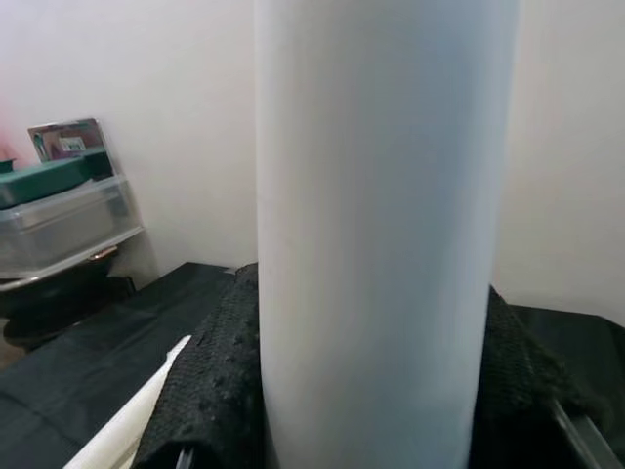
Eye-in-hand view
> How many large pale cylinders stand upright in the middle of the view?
There is one large pale cylinder.
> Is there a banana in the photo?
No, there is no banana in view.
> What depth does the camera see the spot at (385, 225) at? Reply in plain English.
The camera is separated from the spot at (385, 225) by 55 mm.
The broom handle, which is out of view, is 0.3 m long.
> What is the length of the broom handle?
0.3 m
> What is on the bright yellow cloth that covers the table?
The cloth is black, not yellow.
